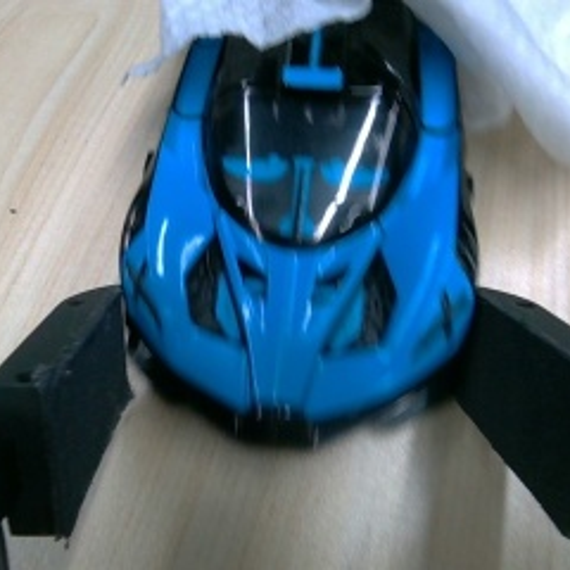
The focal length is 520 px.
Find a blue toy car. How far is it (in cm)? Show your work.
Location: (300, 243)
Edges: (271, 48), (320, 423)
Span in pixels = √((320 - 271)² + (423 - 48)²) = 378 px
Real span ≈ 6.9 cm
Distance = focal length · real span / span in pixels = 520 · 6.9 / 378 = 9.5 cm
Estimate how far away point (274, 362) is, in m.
0.084
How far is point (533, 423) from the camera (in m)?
0.073
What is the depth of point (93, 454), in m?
0.077
